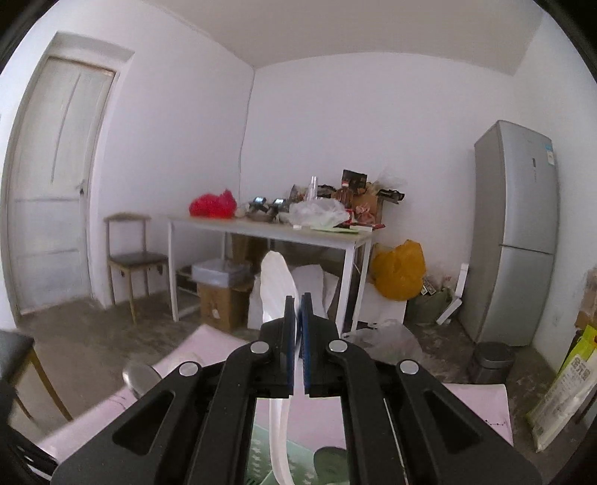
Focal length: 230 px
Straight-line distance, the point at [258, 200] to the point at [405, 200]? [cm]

124.6

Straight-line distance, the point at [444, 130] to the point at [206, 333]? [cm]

231.5

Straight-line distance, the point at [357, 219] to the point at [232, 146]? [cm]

169.5

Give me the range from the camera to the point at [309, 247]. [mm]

2014

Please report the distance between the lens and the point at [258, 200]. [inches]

64.4

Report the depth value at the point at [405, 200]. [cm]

181.9

